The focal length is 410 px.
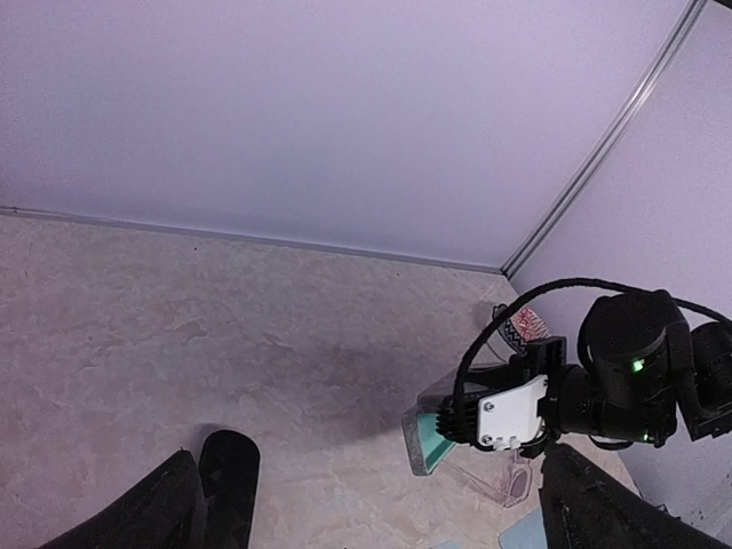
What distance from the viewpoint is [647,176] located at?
75.3 centimetres

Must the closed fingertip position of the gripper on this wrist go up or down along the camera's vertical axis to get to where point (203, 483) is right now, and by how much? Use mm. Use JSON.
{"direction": "down", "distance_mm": 151}

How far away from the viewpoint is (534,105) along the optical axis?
2.315 ft

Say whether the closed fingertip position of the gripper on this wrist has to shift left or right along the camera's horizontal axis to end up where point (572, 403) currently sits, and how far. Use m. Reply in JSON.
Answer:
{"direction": "right", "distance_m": 0.162}

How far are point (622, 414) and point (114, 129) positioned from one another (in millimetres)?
680

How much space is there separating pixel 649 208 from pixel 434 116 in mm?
544

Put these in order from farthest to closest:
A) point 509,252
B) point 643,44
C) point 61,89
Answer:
point 509,252 → point 643,44 → point 61,89

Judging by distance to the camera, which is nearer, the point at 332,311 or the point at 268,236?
the point at 332,311

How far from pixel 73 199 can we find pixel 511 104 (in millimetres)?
789

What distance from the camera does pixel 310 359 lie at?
0.548 meters

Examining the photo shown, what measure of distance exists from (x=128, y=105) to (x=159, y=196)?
16.3 cm

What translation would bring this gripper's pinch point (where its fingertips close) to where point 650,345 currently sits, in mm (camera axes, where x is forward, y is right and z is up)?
(123, 184, 4)

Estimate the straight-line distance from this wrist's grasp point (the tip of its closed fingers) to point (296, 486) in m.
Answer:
0.369

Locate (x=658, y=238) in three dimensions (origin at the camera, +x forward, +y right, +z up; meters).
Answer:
(0.730, 0.642, 0.081)

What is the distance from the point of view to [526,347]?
327 millimetres

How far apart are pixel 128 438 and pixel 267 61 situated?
1.658ft

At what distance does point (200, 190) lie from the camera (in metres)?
0.609

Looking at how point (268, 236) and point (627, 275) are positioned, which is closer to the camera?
point (268, 236)

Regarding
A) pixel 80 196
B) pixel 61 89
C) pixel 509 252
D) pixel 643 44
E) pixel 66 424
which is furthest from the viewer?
pixel 509 252

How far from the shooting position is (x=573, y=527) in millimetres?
76

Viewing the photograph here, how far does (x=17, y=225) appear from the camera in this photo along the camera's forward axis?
17.53 inches

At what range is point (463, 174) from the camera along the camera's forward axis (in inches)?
30.74

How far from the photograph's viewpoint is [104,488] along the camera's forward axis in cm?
29.9

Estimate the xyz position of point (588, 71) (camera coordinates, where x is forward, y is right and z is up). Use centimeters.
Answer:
(67.5, 45.7, 42.1)

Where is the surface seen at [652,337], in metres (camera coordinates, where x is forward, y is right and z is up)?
(0.219, 0.188, -0.041)

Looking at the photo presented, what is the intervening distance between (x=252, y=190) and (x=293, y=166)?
80 mm

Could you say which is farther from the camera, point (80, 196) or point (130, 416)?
point (80, 196)
